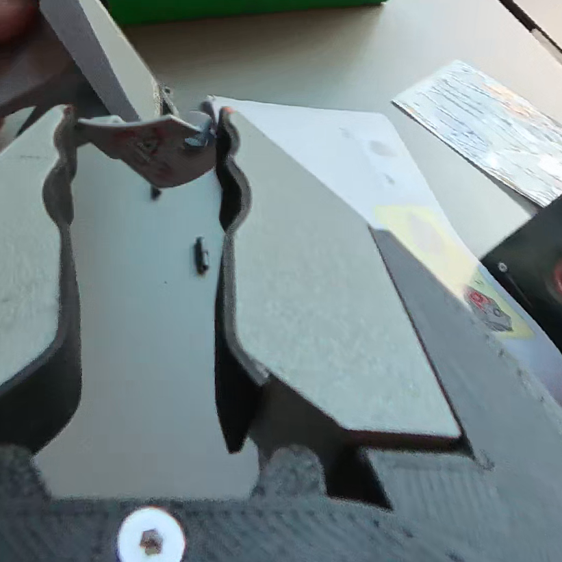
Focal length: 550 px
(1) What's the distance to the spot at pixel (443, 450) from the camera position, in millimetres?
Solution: 73
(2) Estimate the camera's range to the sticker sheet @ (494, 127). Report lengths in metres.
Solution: 0.414
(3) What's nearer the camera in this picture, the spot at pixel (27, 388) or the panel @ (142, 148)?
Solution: spot at pixel (27, 388)
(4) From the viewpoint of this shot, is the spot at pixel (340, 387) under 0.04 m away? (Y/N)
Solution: N
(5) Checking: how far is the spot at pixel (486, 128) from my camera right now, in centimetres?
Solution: 40.8
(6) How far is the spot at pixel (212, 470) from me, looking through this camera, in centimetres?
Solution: 21.6
